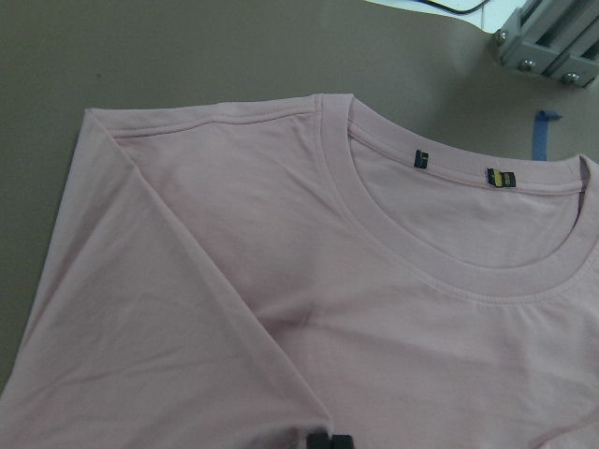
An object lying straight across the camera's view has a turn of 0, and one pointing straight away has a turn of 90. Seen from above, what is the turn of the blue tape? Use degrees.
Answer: 63
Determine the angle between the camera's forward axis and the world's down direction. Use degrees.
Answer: 23
